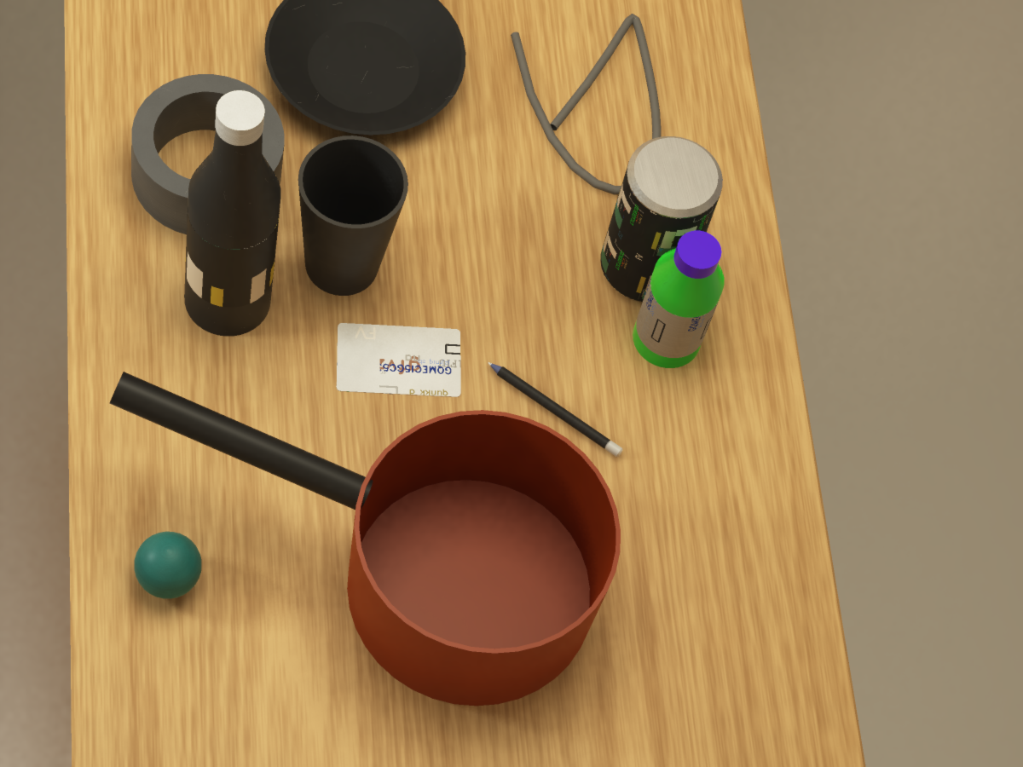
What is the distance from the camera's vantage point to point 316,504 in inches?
68.09

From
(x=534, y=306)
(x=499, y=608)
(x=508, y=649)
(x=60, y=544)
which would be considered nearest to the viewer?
(x=508, y=649)

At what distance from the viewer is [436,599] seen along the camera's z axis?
170.3 cm

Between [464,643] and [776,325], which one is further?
[776,325]

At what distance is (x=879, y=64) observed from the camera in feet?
9.080

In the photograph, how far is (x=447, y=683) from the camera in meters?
1.644

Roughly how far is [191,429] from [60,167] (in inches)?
39.90

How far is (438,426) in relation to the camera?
167.1cm

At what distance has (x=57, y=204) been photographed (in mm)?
2551

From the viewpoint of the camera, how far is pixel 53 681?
231.2 cm

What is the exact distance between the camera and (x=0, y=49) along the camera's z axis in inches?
103.52

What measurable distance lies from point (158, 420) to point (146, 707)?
186 mm

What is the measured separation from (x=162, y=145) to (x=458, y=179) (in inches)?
8.42

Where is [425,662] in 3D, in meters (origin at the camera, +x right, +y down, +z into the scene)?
(-0.054, 0.176, 1.627)

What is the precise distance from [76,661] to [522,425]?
1.064 feet

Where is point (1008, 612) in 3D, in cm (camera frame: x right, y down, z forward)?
(47.7, 21.9, 247.2)

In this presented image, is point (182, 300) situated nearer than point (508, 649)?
No

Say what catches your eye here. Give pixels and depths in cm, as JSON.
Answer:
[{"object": "bottle", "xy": [232, 223], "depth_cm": 165.8}, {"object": "pot", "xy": [449, 541], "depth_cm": 172.5}]
